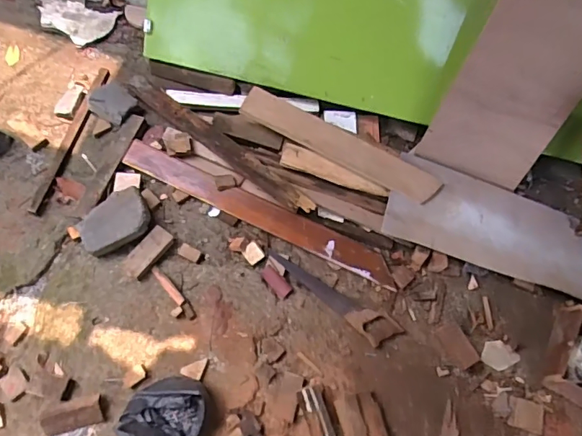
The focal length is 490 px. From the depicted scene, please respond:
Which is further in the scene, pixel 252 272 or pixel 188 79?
pixel 188 79

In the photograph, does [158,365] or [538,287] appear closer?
[158,365]

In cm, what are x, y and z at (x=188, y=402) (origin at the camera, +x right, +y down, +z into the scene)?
(-26.1, 46.8, 124.5)

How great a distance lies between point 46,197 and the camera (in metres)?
1.438

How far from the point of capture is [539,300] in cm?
144.8

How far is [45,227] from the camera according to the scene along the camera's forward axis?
4.672 ft

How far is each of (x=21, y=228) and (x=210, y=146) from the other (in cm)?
60.9

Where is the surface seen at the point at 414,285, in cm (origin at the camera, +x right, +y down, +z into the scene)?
(34.7, 18.9, 143.1)

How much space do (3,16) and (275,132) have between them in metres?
1.105

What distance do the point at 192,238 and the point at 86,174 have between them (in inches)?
15.78

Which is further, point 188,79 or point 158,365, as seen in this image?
point 188,79

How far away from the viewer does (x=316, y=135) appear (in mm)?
1481

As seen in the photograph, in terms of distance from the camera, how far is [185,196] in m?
1.464

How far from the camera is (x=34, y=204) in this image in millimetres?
1425

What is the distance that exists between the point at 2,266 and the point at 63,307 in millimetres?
233

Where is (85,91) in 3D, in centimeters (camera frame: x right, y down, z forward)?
(-68.1, -42.1, 158.5)

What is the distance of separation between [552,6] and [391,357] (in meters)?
0.970

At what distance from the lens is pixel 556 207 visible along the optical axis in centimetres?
153.8

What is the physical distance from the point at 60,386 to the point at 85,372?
0.068m

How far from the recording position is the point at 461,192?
1.474 m

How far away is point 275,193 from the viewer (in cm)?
144.1
